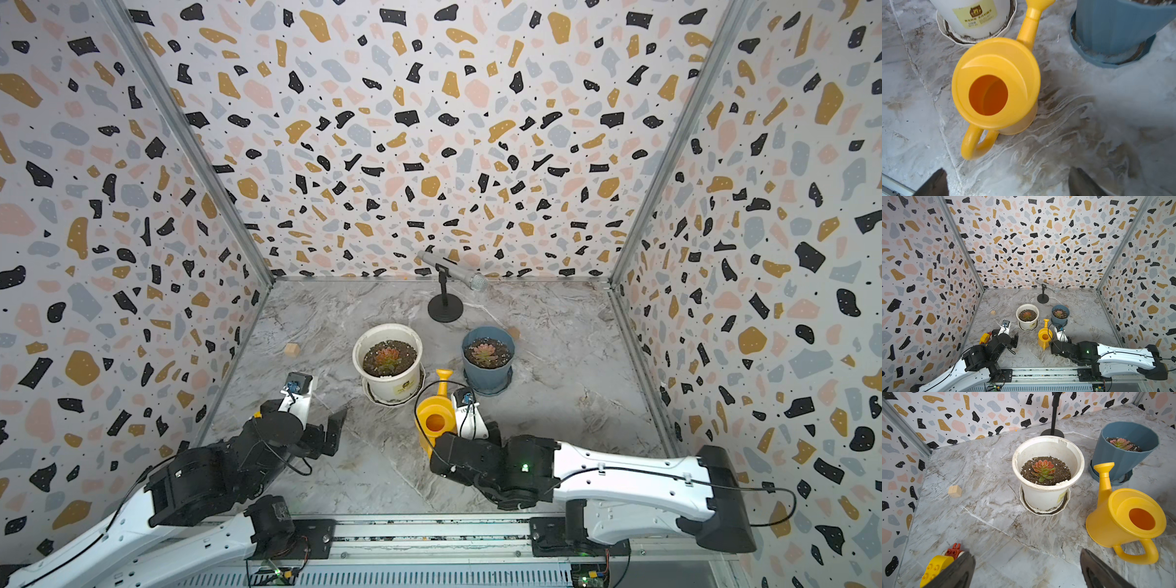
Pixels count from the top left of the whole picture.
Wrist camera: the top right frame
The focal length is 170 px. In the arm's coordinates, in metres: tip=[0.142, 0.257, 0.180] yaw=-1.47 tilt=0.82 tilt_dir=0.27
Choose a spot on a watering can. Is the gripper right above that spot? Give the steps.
Watering can: pixel (1007, 58)
Where the gripper would land: (1030, 157)
Error right in the picture ≈ -0.013 m
Error up in the picture ≈ 0.096 m
Picture right, in the arm's axes = (cos(yaw), sin(yaw)) = (cos(-1.47), sin(-1.47)) = (0.101, -0.995)
Picture up, in the arm's axes = (-sin(yaw), cos(yaw)) = (0.995, 0.101)
Move = error right · picture right + error up · picture up = -0.013 · (0.101, -0.995) + 0.096 · (0.995, 0.101) = (0.094, 0.023) m
Goal = tip + move = (0.142, 0.257) + (0.094, 0.023) = (0.236, 0.280) m
Length of the move = √(0.094² + 0.023²) = 0.097 m
Lined up (within 0.02 m)? 0.097 ≥ 0.02, so no
